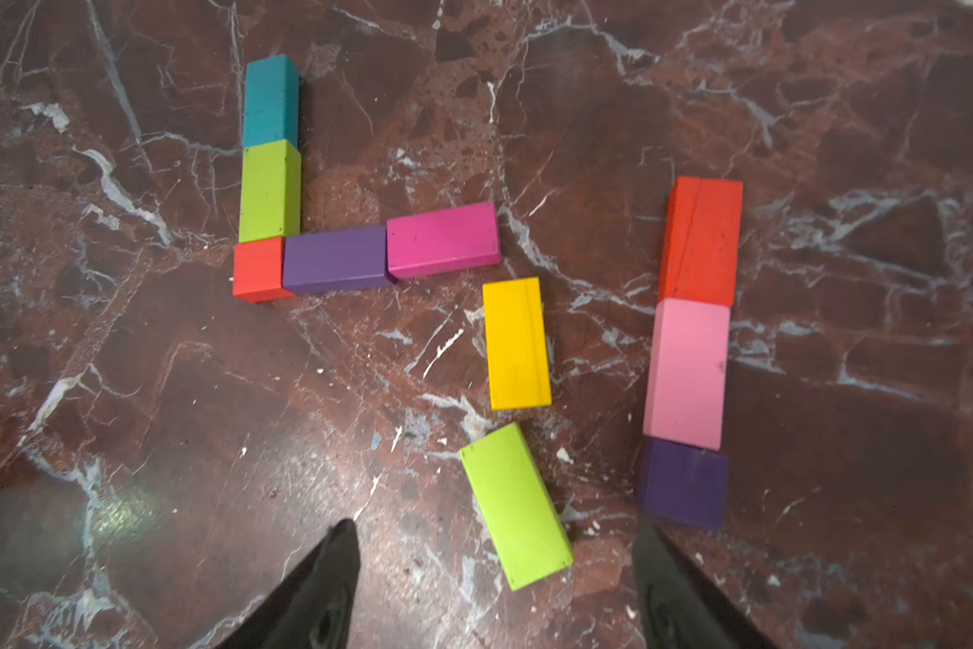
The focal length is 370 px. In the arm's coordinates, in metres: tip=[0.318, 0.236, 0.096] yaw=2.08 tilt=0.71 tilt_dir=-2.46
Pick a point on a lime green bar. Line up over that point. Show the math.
Lime green bar: pixel (521, 517)
Spot straight below the gripper: (518, 486)
Error right in the image ≈ 0.001 m
Error up in the image ≈ -0.012 m
Image right, in the arm's axes = (cos(yaw), sin(yaw)) = (cos(2.08), sin(2.08)) = (-0.487, 0.873)
Image up, in the arm's axes = (-sin(yaw), cos(yaw)) = (-0.873, -0.487)
Move = error right · image right + error up · image up = 0.001 · (-0.487, 0.873) + (-0.012) · (-0.873, -0.487) = (0.010, 0.007) m
New position = tip + move = (0.318, 0.236) + (0.010, 0.007) = (0.328, 0.243) m
Distance to move = √(0.010² + 0.007²) = 0.012 m
Lined up before the move (within 0.02 m)? 0.012 < 0.02, so yes
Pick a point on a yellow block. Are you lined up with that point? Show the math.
Yellow block: pixel (517, 352)
Spot straight below the gripper: (518, 486)
Error right in the image ≈ -0.001 m
Error up in the image ≈ 0.056 m
Image right, in the arm's axes = (cos(yaw), sin(yaw)) = (cos(2.08), sin(2.08)) = (-0.487, 0.873)
Image up, in the arm's axes = (-sin(yaw), cos(yaw)) = (-0.873, -0.487)
Move = error right · image right + error up · image up = -0.001 · (-0.487, 0.873) + 0.056 · (-0.873, -0.487) = (-0.048, -0.028) m
New position = tip + move = (0.318, 0.236) + (-0.048, -0.028) = (0.270, 0.208) m
Distance to move = √((-0.048)² + (-0.028)²) = 0.056 m
Lined up (within 0.02 m)? 0.056 ≥ 0.02, so no
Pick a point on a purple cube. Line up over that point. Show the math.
Purple cube: pixel (337, 260)
Spot straight below the gripper: (518, 486)
Error right in the image ≈ -0.099 m
Error up in the image ≈ 0.107 m
Image right, in the arm's axes = (cos(yaw), sin(yaw)) = (cos(2.08), sin(2.08)) = (-0.487, 0.873)
Image up, in the arm's axes = (-sin(yaw), cos(yaw)) = (-0.873, -0.487)
Move = error right · image right + error up · image up = -0.099 · (-0.487, 0.873) + 0.107 · (-0.873, -0.487) = (-0.045, -0.139) m
New position = tip + move = (0.318, 0.236) + (-0.045, -0.139) = (0.273, 0.097) m
Distance to move = √((-0.045)² + (-0.139)²) = 0.146 m
Lined up before the move (within 0.02 m)? 0.146 ≥ 0.02, so no
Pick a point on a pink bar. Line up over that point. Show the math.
Pink bar: pixel (448, 239)
Spot straight below the gripper: (518, 486)
Error right in the image ≈ -0.036 m
Error up in the image ≈ 0.114 m
Image right, in the arm's axes = (cos(yaw), sin(yaw)) = (cos(2.08), sin(2.08)) = (-0.487, 0.873)
Image up, in the arm's axes = (-sin(yaw), cos(yaw)) = (-0.873, -0.487)
Move = error right · image right + error up · image up = -0.036 · (-0.487, 0.873) + 0.114 · (-0.873, -0.487) = (-0.082, -0.087) m
New position = tip + move = (0.318, 0.236) + (-0.082, -0.087) = (0.236, 0.149) m
Distance to move = √((-0.082)² + (-0.087)²) = 0.120 m
Lined up before the move (within 0.02 m)? 0.120 ≥ 0.02, so no
